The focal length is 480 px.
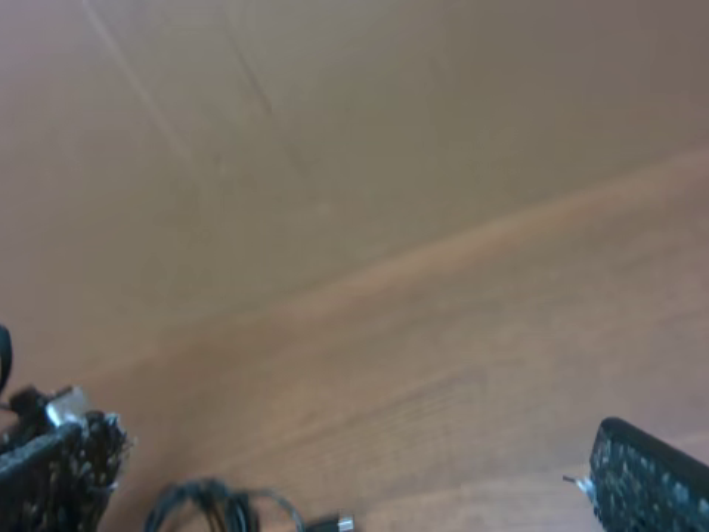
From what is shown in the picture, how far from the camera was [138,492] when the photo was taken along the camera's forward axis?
552 mm

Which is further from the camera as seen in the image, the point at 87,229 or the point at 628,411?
the point at 87,229

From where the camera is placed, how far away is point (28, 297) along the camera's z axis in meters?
0.786

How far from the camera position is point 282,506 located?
1.476 ft

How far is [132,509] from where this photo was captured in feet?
1.755

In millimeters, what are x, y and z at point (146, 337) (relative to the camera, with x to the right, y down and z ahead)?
(-354, 122, 822)

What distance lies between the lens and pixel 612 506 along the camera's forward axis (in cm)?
8.7

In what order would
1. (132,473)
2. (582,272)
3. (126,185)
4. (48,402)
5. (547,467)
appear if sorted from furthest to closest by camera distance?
1. (126,185)
2. (132,473)
3. (582,272)
4. (48,402)
5. (547,467)

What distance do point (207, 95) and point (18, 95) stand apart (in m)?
0.243

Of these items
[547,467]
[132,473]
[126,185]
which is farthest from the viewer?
[126,185]

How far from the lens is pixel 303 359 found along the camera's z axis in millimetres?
612

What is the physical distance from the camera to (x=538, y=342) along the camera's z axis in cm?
46.7

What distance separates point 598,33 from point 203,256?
23.52 inches

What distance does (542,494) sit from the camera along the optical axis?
0.354 metres

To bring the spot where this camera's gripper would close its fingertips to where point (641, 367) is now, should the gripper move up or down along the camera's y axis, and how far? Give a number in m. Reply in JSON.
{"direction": "down", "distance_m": 0.051}

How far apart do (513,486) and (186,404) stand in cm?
44.5

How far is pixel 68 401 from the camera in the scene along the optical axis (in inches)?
17.39

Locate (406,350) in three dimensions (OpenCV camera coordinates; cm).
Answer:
(5.9, 9.6, 54.0)

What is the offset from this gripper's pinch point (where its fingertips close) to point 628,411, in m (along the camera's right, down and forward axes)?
(0.216, 0.081, 0.279)

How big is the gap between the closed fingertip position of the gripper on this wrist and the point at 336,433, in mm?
419

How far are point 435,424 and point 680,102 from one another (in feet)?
1.612

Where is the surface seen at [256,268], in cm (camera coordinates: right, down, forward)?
(-14.9, 0.3, 73.4)

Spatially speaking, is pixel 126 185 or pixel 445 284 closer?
pixel 445 284

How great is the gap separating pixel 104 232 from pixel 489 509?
0.634 metres

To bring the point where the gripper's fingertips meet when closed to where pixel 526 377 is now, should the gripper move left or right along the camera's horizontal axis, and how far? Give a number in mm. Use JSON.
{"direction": "right", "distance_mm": 158}

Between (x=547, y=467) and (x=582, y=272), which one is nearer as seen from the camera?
(x=547, y=467)

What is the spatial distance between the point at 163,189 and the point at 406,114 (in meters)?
0.350
